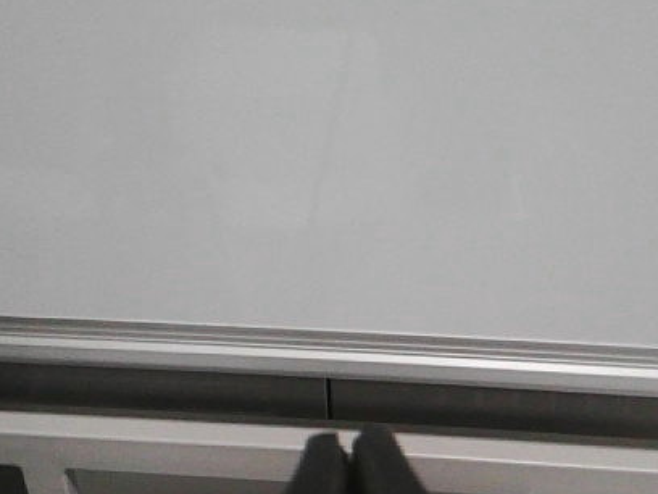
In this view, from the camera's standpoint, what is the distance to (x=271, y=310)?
0.993 feet

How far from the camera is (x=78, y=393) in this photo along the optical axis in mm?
343

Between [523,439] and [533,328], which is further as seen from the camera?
[523,439]

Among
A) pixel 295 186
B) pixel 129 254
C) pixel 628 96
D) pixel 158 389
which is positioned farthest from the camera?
pixel 158 389

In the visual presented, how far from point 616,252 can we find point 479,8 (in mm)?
97

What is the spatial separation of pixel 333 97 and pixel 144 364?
0.133m

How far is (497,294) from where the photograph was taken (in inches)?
11.32

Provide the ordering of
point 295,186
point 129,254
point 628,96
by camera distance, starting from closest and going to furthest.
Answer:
point 628,96 → point 295,186 → point 129,254

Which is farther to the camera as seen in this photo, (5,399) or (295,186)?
(5,399)

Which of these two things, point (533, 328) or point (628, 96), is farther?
point (533, 328)

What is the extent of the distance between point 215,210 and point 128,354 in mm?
73

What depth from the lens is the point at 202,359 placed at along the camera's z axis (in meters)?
0.311

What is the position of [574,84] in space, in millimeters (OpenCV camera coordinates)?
(79, -52, 254)

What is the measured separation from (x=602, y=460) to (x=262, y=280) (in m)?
0.152

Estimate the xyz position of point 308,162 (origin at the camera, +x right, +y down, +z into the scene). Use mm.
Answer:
(-7, -29, 276)

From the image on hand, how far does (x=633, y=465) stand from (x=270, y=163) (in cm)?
18.2

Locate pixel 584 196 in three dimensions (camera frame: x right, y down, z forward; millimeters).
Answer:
(87, -17, 269)

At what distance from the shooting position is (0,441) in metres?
0.348

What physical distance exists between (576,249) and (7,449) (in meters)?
0.255

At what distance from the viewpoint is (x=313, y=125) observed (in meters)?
0.270

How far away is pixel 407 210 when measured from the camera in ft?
0.913

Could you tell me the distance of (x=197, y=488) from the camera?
0.353 meters

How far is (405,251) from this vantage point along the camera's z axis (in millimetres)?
285
